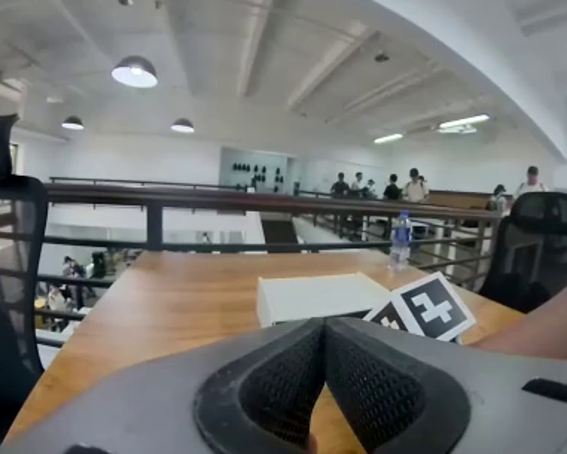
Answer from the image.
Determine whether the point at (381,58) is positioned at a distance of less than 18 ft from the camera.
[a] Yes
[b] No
[a]
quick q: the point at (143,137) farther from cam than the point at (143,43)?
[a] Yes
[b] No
[a]
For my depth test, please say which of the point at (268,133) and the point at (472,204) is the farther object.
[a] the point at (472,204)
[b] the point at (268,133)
[b]
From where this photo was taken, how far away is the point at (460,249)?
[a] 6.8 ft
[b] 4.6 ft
[a]
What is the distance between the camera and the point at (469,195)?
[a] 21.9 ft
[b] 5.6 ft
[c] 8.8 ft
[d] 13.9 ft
[d]
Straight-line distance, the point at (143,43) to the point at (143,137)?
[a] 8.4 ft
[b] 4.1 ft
[a]
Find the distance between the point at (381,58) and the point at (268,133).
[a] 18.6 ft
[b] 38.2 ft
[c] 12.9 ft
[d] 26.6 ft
[c]
